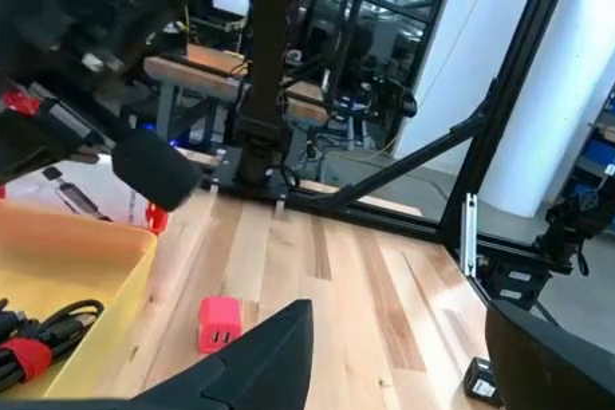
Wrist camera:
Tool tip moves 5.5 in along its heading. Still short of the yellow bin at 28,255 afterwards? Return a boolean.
true
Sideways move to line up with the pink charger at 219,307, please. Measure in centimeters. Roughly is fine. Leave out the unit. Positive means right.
-14
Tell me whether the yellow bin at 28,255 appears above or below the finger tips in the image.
above
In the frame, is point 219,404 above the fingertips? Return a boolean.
false
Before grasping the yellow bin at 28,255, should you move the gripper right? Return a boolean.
false
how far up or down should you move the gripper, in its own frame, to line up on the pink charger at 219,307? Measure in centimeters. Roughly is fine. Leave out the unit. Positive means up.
-13
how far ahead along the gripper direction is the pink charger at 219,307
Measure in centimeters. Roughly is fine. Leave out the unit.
25
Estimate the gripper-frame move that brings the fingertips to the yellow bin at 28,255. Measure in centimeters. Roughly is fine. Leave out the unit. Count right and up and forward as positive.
[-32, -9, 27]
